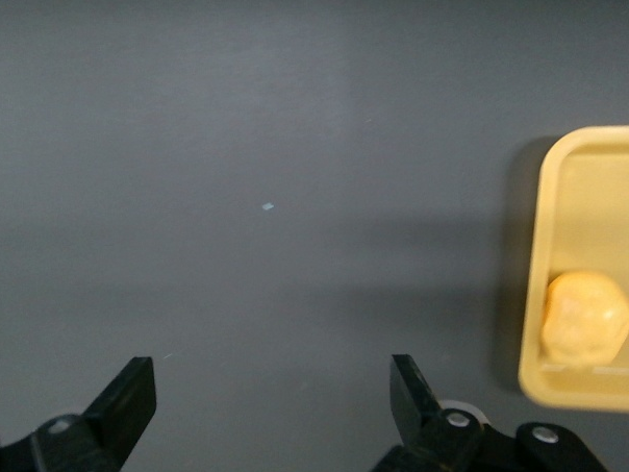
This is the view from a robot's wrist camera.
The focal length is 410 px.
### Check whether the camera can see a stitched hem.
Nope.

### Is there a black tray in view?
Nope.

